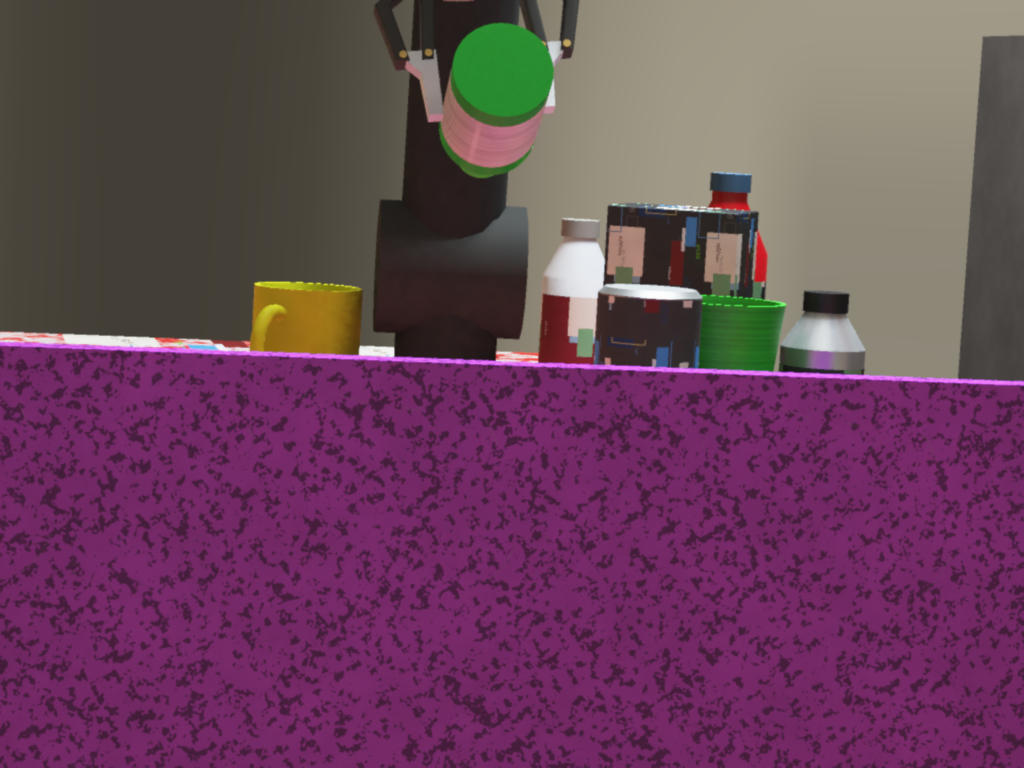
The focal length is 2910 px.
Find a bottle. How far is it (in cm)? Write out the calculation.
Pixel: (495, 99)
Opposite edges: (447, 89), (542, 112)
Apparent span = √((542 - 447)² + (112 - 89)²) = 98 px
Actual span ≈ 5.6 cm
Distance from the camera = focal length · actual span / apparent span = 2910 · 5.6 / 98 = 166.3 cm
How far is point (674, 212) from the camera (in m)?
2.01
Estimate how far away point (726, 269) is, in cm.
200.7
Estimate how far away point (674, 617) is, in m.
1.46
